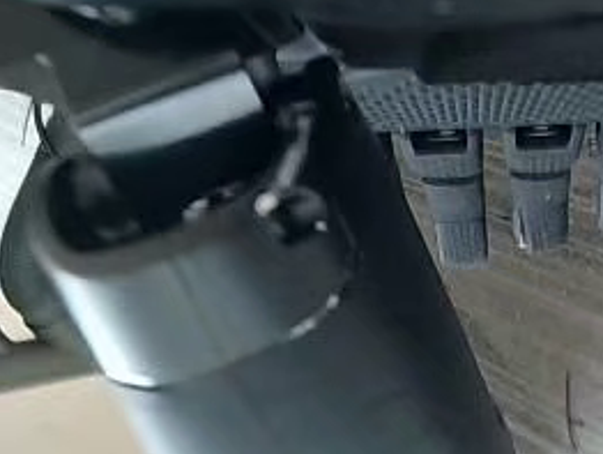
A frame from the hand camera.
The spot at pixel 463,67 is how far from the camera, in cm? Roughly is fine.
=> Around 7 centimeters
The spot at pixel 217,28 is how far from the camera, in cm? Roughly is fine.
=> Around 7 centimeters
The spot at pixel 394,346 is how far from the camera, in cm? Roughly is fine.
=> Around 8 centimeters
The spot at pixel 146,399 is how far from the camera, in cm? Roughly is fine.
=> Around 8 centimeters
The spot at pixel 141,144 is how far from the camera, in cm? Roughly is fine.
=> Around 7 centimeters
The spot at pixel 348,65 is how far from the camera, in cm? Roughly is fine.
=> Around 7 centimeters
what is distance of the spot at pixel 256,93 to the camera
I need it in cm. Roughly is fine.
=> Around 7 centimeters
